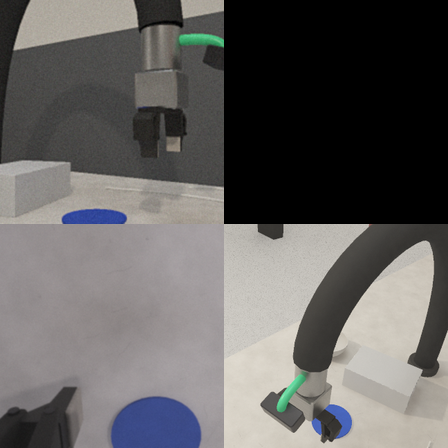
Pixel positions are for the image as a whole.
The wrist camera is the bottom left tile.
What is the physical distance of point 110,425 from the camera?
9.92 inches

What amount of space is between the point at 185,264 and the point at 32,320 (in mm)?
145

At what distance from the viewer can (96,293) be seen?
0.211 m

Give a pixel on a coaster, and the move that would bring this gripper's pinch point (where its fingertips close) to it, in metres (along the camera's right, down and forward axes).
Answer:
(156, 425), offset (0.022, 0.057, 0.117)

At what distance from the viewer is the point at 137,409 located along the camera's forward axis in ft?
0.779

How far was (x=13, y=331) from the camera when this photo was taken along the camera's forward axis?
9.12 inches

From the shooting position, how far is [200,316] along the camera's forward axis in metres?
0.205

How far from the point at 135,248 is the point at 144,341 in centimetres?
8.2

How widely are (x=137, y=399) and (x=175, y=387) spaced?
0.040 m

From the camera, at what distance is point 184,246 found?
0.189m

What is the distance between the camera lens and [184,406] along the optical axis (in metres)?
0.230

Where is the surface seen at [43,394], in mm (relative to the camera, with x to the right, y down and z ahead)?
(-68, 60, 249)

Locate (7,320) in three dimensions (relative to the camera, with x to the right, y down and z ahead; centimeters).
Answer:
(-9.5, -1.4, 22.9)

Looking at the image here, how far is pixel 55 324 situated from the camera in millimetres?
224

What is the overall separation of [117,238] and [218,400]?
181 millimetres
